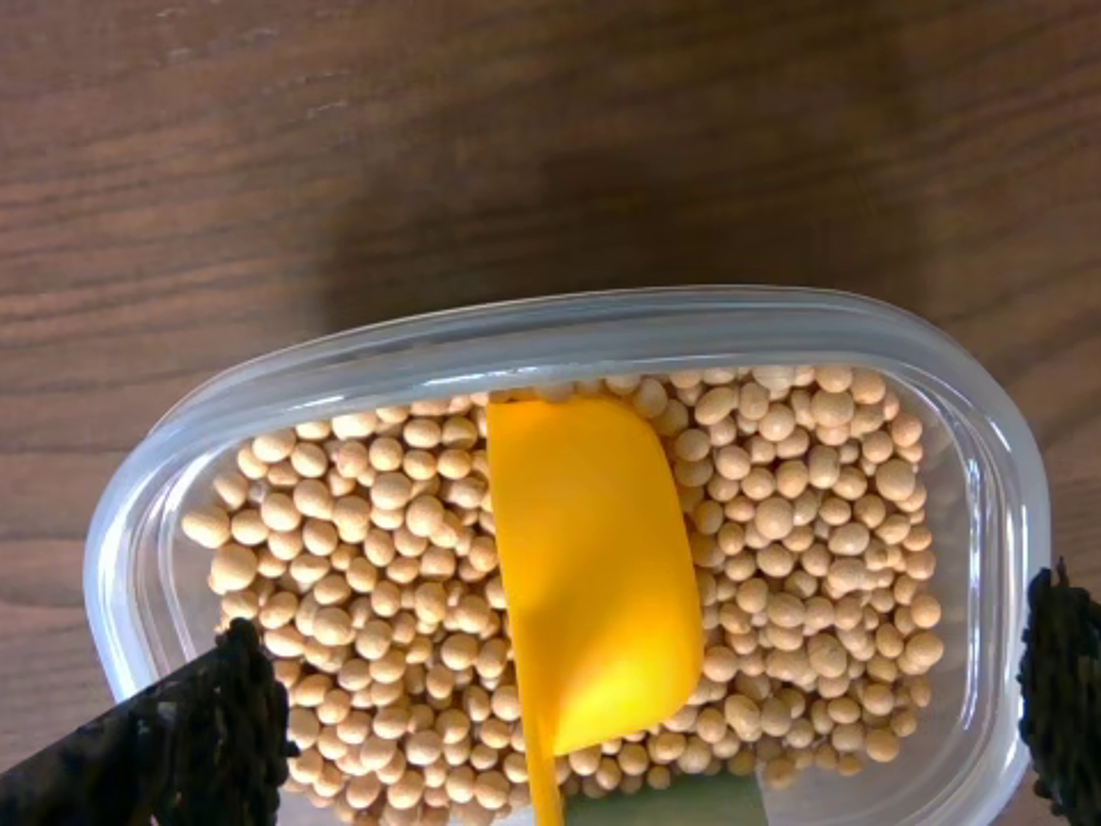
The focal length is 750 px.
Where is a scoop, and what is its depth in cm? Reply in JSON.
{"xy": [590, 524], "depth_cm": 13.0}
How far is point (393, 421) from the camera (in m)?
0.132
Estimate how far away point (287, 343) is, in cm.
18.3
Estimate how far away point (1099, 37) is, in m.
0.169
